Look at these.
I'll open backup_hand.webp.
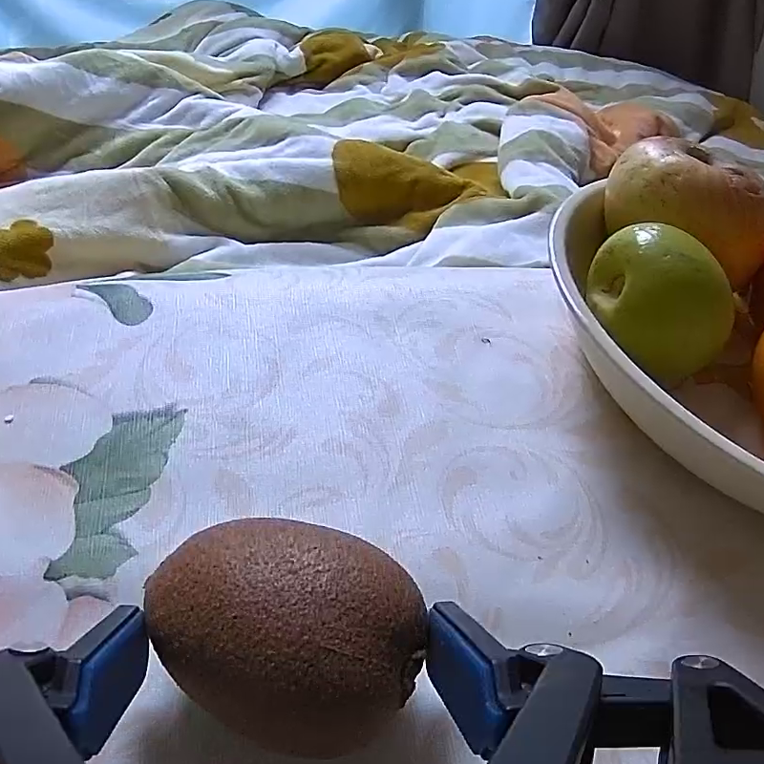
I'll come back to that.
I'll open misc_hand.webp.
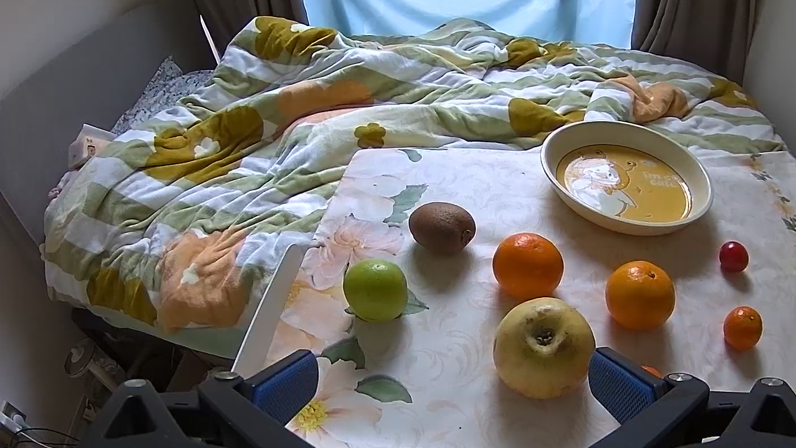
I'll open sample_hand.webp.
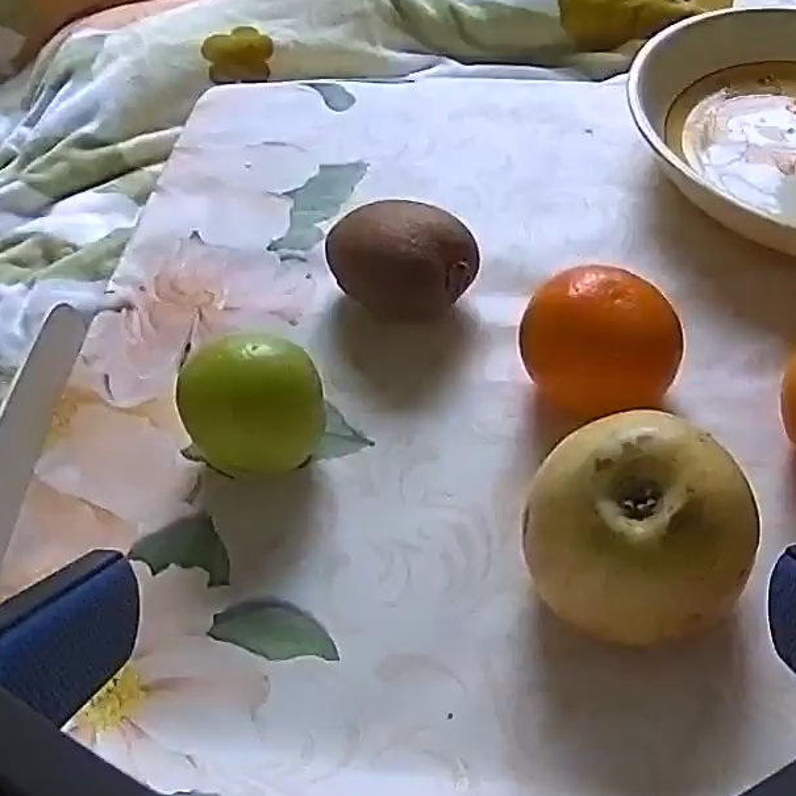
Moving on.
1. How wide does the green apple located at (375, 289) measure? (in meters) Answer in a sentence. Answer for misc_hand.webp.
The breadth of the green apple located at (375, 289) is about 0.050m.
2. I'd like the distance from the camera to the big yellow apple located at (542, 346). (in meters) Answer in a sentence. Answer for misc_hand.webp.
Measured from the camera, the big yellow apple located at (542, 346) is 0.262m away.
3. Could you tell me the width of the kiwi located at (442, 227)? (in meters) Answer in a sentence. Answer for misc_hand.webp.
A gripper closing on the kiwi located at (442, 227) needs an opening of about 0.054m.
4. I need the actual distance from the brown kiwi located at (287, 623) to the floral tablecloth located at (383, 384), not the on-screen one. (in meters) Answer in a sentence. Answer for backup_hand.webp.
The distance separating the brown kiwi located at (287, 623) and the floral tablecloth located at (383, 384) is roughly 0.126m.
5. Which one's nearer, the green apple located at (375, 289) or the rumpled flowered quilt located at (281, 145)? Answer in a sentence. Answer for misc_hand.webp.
Of the two, the green apple located at (375, 289) and the rumpled flowered quilt located at (281, 145), the one nearest the camera is the green apple.
